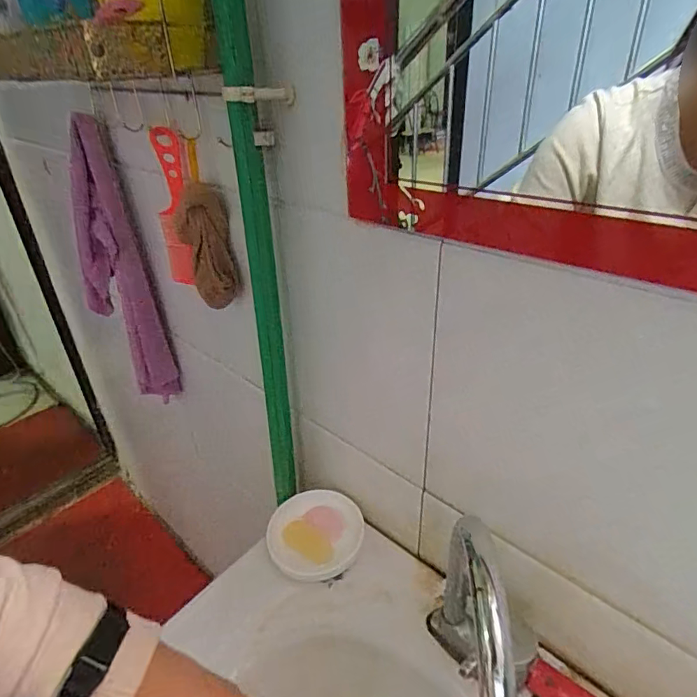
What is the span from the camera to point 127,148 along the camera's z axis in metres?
0.690

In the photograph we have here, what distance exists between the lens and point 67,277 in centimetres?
155.5

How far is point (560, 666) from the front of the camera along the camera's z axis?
0.490 m

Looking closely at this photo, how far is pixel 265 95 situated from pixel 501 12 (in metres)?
1.416

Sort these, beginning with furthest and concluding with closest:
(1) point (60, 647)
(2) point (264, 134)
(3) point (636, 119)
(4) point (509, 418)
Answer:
(3) point (636, 119) → (4) point (509, 418) → (2) point (264, 134) → (1) point (60, 647)

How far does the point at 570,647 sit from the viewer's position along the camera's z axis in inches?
19.21

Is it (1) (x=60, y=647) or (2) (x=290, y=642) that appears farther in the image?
(2) (x=290, y=642)

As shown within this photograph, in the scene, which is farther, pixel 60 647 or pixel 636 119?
pixel 636 119

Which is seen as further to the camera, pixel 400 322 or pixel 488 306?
pixel 400 322

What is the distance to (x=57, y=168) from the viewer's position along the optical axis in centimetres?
98.3

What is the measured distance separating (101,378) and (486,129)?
5.741ft

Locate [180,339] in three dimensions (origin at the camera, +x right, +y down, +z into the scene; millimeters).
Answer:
(-314, -18, 893)

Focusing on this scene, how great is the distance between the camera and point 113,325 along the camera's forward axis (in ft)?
5.307

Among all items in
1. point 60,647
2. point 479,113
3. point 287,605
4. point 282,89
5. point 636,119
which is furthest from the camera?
point 479,113

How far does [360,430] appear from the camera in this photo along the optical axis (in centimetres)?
62.5

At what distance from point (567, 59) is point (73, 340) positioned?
193.0cm

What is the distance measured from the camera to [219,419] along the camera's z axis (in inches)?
72.17

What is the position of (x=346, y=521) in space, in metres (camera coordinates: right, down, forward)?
(-0.002, 0.236, 0.652)

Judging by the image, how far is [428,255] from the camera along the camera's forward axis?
1.383 feet

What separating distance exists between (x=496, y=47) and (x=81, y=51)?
61.65 inches

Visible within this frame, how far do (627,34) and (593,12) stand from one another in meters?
0.124

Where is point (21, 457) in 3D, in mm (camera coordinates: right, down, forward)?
(-1547, 515, 2264)

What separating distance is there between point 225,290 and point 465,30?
176.5 cm
